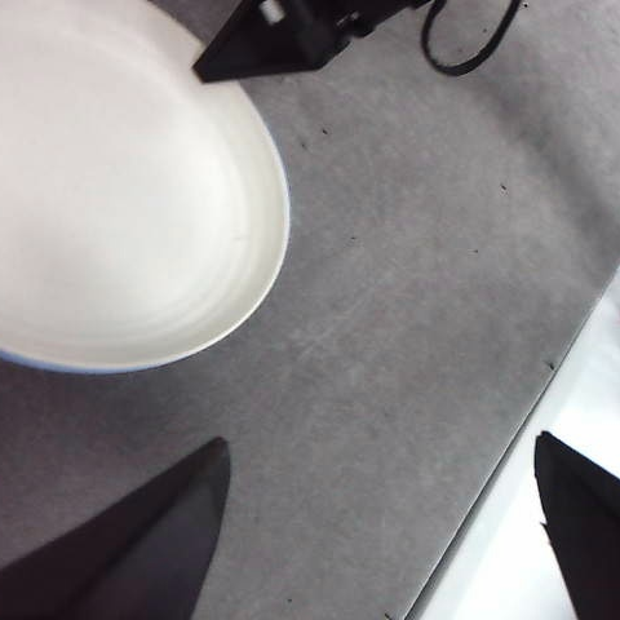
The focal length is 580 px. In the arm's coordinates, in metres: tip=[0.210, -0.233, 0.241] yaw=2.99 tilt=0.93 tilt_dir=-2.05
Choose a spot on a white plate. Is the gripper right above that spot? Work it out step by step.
White plate: pixel (125, 194)
Spot straight below the gripper: (220, 562)
Error right in the image ≈ -0.080 m
Error up in the image ≈ 0.171 m
Image right, in the arm's axes = (cos(yaw), sin(yaw)) = (cos(2.99), sin(2.99)) = (-0.989, 0.151)
Image up, in the arm's axes = (-sin(yaw), cos(yaw)) = (-0.151, -0.989)
Move = error right × image right + error up × image up = -0.080 × (-0.989, 0.151) + 0.171 × (-0.151, -0.989) = (0.053, -0.181) m
Goal = tip + move = (0.210, -0.233) + (0.053, -0.181) = (0.263, -0.414) m
Distance to move = √(0.053² + (-0.181)²) = 0.189 m
Lined up (within 0.02 m)? 0.189 ≥ 0.02, so no
